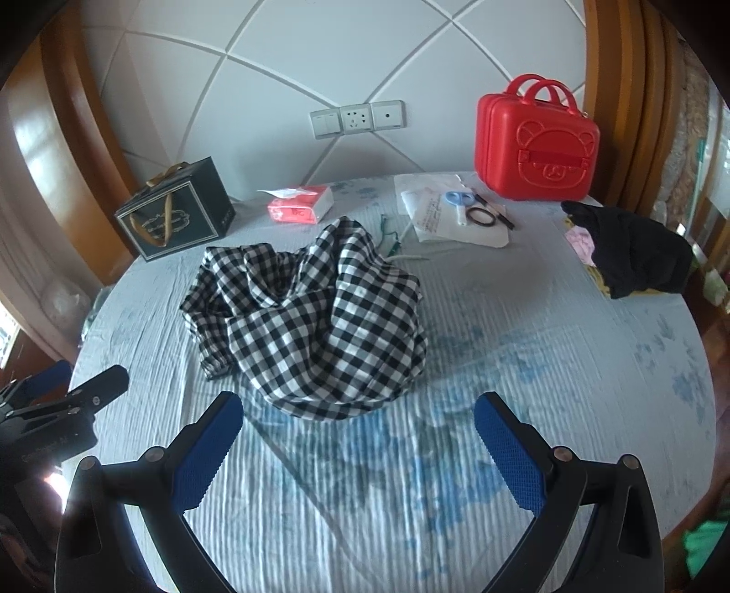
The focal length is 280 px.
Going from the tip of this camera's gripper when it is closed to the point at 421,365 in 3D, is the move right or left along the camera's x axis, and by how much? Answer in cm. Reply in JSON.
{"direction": "right", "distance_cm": 6.8}

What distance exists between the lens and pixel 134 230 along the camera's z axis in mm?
529

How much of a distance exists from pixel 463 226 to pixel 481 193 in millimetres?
161

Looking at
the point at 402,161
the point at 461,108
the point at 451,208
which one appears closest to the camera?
the point at 451,208

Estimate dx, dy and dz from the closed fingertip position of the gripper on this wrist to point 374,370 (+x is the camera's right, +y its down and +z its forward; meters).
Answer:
(0.012, 0.019, 0.124)

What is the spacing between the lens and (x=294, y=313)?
0.27m

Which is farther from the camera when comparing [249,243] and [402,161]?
[402,161]

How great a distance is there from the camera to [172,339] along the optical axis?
43.3 centimetres

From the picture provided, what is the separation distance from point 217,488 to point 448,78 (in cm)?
98.9

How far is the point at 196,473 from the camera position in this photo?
69 millimetres

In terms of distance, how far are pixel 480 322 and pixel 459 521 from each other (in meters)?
0.26

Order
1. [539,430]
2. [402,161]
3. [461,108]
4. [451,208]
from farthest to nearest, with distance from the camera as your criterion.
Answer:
[402,161] → [461,108] → [451,208] → [539,430]

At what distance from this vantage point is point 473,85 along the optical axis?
0.55 metres

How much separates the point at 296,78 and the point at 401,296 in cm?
68.6

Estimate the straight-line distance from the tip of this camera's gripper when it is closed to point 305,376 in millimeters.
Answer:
135

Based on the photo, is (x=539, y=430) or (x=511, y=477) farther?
(x=539, y=430)

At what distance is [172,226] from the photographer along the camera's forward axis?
549 mm

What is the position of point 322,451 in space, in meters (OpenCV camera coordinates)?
(-0.043, 0.163, 0.292)

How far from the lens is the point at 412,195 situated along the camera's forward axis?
57.8 cm

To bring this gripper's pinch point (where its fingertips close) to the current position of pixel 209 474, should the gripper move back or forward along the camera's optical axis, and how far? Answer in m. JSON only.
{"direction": "back", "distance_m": 0.053}

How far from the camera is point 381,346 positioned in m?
0.26

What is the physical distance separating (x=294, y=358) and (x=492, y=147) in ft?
1.79

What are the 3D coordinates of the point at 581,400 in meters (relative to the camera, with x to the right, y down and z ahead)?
(0.287, 0.118, 0.266)

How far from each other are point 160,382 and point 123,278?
0.47 metres

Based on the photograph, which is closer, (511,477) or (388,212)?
(511,477)

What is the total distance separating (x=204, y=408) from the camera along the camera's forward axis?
1.123ft

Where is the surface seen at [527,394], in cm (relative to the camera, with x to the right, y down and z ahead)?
(20.6, 10.5, 29.2)
